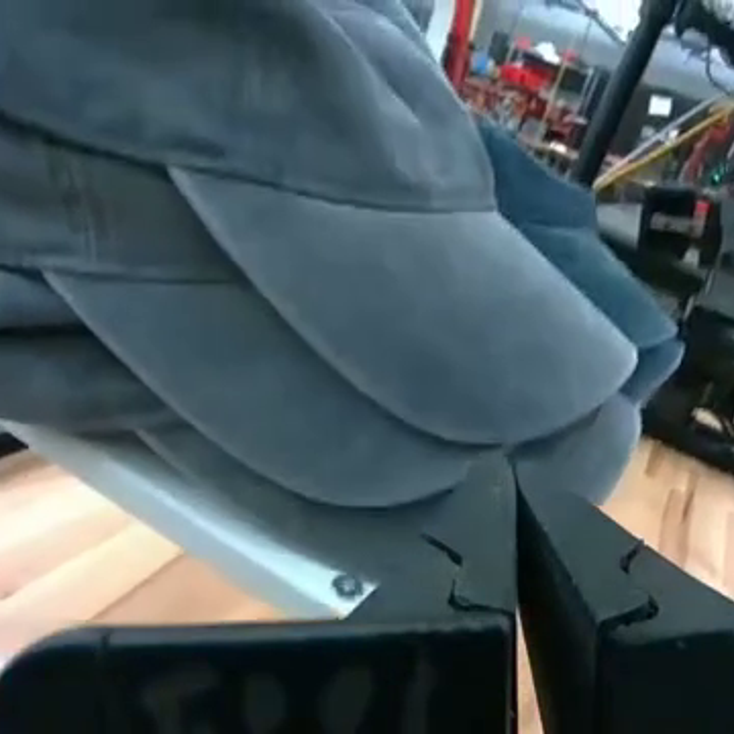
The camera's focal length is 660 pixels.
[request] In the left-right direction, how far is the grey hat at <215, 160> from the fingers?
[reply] 8.0 cm to the left
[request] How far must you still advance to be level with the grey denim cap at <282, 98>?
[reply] 11.0 cm
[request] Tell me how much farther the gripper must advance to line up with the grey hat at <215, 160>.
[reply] 10.0 cm
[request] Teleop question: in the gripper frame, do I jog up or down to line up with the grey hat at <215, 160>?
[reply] up
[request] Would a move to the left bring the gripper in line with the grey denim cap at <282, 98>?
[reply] yes
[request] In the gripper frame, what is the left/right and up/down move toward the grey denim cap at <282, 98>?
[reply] 6.2 cm to the left, then 6.5 cm up
